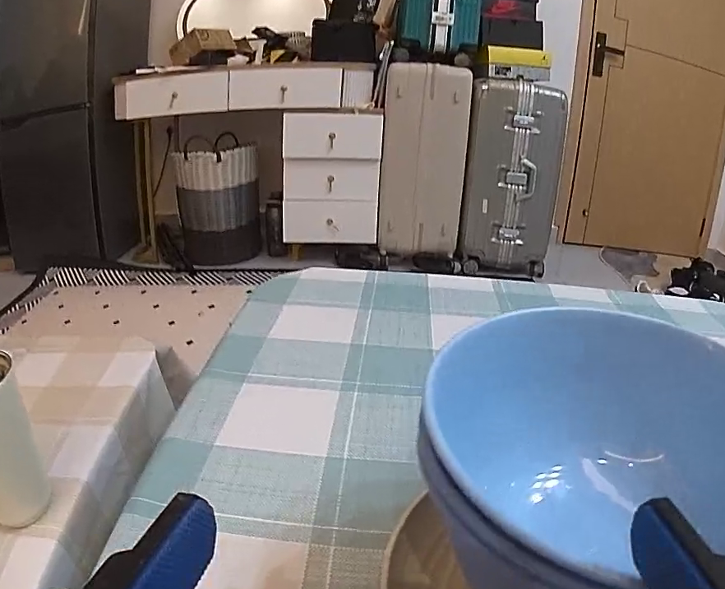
Q1. what is the distance from camera to the spot at (205, 115) minus the distance to the spot at (380, 340)
Round it. Spell it out.
A1. one hundred ninety centimetres

Q2. Estimate the true distance between the spot at (617, 481) and the spot at (205, 115). Round it. Spell it out.
A2. two hundred sixty-one centimetres

Q3. For the spot at (617, 481) and the spot at (339, 162), whose distance to the camera is larger?
A3. the spot at (339, 162)

Q4. At what distance from the camera does the spot at (578, 387) appear? Round it. Spell it out.
A4. twenty-four centimetres

Q5. Where along the depth axis is the spot at (223, 221), counting from the camera? Round it. Spell it out.
A5. two hundred forty centimetres

Q6. Please tell me the depth of the spot at (489, 55) as seen from the camera. Round it. Spell it out.
A6. two hundred sixteen centimetres

